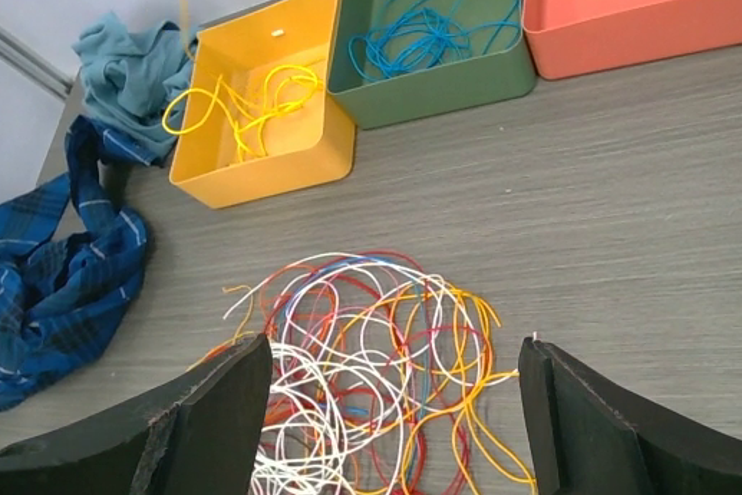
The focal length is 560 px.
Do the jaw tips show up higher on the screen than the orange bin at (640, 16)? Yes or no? no
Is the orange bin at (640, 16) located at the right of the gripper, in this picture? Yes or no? yes
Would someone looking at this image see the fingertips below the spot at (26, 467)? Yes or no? no
